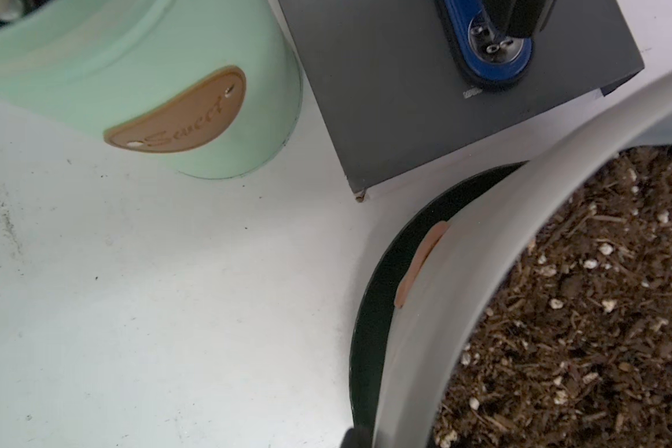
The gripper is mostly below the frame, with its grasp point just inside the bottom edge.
Query: Say whether the mint-green pencil cup near (156, 59) is less than 0.2 meters from the pincer tips. Return a boolean.
Result: true
